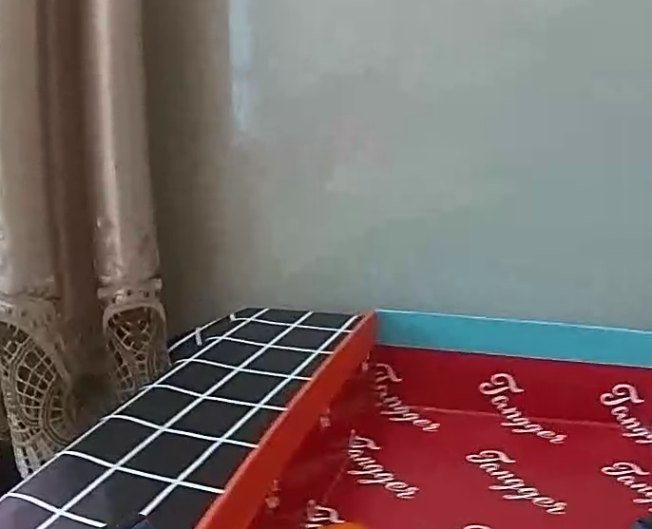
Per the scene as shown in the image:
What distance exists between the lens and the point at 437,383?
0.40m

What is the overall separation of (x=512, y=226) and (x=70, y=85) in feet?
1.32

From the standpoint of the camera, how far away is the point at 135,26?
0.58 m

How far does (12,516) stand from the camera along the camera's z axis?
0.30m

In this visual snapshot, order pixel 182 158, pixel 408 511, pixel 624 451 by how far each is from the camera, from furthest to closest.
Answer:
pixel 182 158
pixel 624 451
pixel 408 511

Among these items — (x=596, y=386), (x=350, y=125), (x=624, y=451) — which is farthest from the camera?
(x=350, y=125)

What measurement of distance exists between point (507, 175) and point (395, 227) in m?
0.11

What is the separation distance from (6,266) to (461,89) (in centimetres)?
40.4

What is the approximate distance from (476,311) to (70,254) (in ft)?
1.19

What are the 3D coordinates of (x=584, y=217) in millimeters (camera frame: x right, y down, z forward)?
(210, -41, 552)

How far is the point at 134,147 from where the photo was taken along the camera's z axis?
1.980 ft

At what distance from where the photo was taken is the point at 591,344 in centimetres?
36.9

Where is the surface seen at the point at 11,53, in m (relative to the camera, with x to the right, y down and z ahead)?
(-0.261, -0.180, 0.531)

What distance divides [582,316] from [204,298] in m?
0.36

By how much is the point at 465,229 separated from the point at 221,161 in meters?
0.23

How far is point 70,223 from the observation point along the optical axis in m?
0.61

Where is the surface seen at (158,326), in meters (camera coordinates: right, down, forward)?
(-0.156, 0.055, 0.644)

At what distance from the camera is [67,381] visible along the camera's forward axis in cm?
59.9

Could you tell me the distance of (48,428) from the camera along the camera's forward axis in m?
0.58

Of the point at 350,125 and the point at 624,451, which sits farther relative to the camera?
the point at 350,125

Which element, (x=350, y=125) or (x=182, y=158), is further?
(x=182, y=158)

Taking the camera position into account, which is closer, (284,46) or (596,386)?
(596,386)

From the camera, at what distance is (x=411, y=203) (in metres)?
0.60
